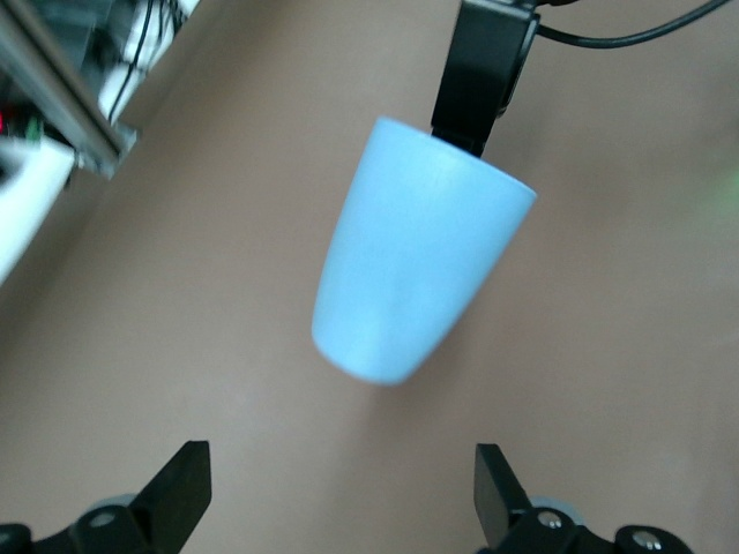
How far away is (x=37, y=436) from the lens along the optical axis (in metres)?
0.503

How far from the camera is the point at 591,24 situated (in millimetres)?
771

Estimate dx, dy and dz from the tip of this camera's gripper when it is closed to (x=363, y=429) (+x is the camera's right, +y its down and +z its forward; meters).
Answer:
(-0.002, 0.122, 0.391)

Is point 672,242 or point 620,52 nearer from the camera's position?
point 672,242

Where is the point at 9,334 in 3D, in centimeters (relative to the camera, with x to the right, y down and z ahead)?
(-43.2, 6.2, 52.7)

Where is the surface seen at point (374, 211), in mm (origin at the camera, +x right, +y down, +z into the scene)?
(1, -37, 233)

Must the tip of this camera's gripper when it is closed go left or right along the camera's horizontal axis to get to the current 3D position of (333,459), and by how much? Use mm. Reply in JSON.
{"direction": "left", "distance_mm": 38}

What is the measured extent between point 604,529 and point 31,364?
0.730 meters

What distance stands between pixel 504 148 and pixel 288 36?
38.1 centimetres

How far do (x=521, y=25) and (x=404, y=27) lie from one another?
567mm

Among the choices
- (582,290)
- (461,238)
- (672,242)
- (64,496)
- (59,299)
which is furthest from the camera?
(672,242)

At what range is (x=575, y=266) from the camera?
0.660 metres

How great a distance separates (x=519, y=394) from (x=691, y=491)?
26.3 cm

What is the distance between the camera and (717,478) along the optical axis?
60.2 cm

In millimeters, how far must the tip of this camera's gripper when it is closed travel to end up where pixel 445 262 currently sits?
108

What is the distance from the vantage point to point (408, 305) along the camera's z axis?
0.782 feet

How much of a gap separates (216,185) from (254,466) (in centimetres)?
37.1

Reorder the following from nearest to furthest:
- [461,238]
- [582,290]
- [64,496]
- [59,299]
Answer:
[461,238] → [64,496] → [59,299] → [582,290]

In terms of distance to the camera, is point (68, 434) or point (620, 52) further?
point (620, 52)

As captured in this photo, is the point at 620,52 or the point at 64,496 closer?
the point at 64,496

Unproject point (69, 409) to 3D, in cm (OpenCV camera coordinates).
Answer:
(-35.2, 14.8, 51.5)

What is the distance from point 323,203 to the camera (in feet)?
2.067

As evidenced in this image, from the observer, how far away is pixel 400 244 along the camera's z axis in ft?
0.749

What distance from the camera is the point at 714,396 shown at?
24.95 inches

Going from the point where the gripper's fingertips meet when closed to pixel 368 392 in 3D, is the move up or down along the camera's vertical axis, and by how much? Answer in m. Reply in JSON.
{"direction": "down", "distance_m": 0.079}

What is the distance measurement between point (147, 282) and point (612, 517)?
2.186 ft

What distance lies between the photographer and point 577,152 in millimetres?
716
